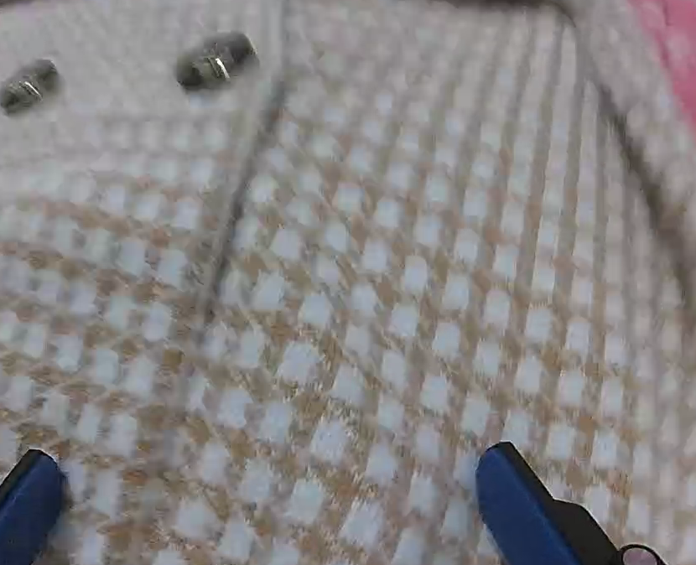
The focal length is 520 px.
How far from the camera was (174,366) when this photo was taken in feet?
0.345

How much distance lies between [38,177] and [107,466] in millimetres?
88

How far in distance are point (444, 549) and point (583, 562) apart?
31 mm

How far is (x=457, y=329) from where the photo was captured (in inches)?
4.61

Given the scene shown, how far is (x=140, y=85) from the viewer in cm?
15.4

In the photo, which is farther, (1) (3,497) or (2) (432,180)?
(2) (432,180)

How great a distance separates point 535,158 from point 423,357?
78 millimetres

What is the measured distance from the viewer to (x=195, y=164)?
13.2cm

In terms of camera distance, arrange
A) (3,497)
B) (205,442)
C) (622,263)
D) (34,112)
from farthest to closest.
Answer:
(34,112) > (622,263) > (205,442) > (3,497)

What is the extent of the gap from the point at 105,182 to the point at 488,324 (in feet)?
0.350

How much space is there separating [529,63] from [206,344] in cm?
14.8

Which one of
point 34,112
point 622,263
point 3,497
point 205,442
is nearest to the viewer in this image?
point 3,497

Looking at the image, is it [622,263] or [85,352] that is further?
[622,263]

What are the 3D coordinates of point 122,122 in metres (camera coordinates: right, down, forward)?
(-0.067, -0.050, 0.143)

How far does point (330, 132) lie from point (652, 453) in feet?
0.380

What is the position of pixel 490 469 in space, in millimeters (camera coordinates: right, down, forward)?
(29, 36, 96)

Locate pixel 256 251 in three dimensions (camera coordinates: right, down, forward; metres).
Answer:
(-0.022, -0.008, 0.123)

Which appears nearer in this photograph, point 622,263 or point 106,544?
point 106,544

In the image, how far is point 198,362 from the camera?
0.108m

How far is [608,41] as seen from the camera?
0.542 ft

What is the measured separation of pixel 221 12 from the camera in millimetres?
174

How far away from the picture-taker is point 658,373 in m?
0.106

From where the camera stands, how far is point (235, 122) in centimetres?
14.2
